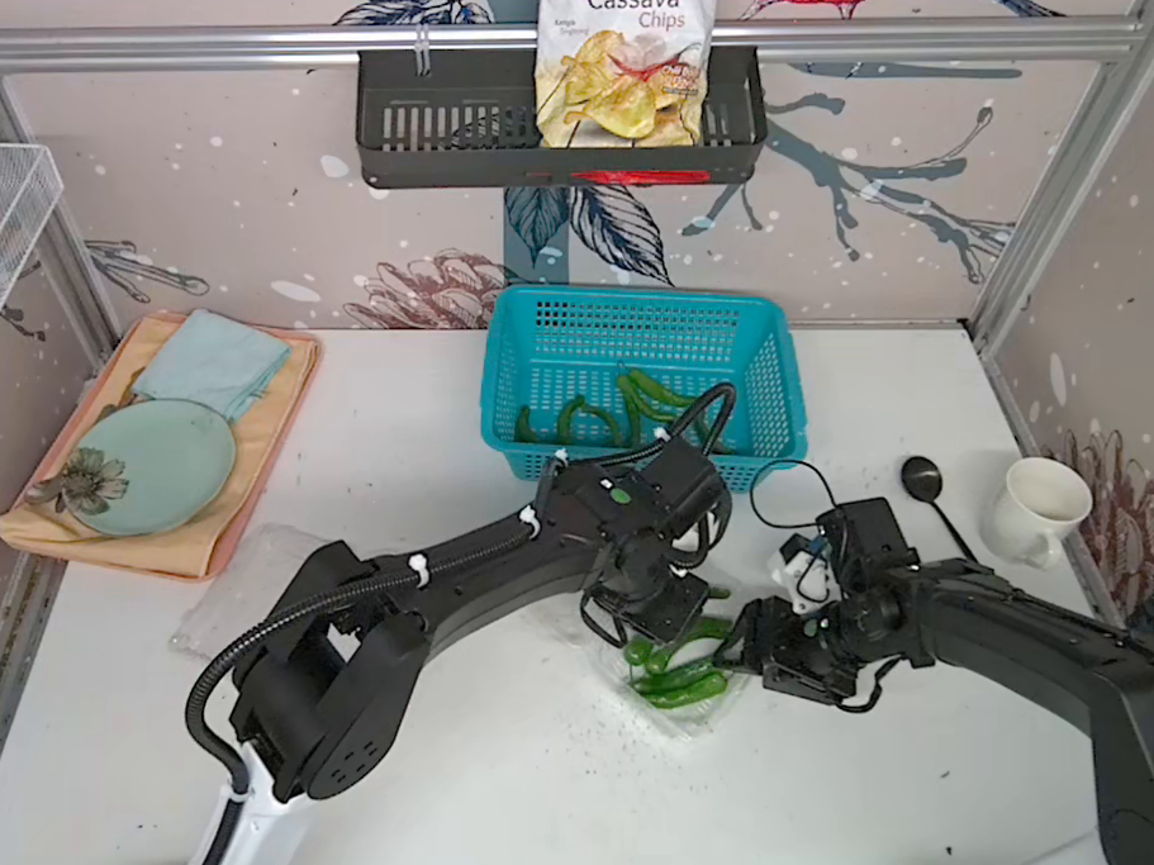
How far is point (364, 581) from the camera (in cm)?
52.7
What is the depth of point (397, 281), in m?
1.214
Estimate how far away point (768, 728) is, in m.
0.893
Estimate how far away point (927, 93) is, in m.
1.017
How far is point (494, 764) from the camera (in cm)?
87.7
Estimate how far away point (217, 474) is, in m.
1.063
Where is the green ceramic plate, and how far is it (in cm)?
(151, 467), 107.6 cm
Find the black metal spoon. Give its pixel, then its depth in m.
(921, 476), 1.058 m
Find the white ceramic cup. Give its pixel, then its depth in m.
(1022, 527), 0.931 m
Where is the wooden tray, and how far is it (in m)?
(167, 442), 1.090 m
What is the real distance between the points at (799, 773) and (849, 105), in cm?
70.9
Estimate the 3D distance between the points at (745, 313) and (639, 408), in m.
0.176
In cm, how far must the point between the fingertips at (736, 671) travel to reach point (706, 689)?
4.0
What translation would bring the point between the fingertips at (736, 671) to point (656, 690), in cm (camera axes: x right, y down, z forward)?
-8.0, 1.6, -0.9
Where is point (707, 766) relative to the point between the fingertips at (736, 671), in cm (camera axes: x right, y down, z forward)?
-3.7, 8.0, -3.5
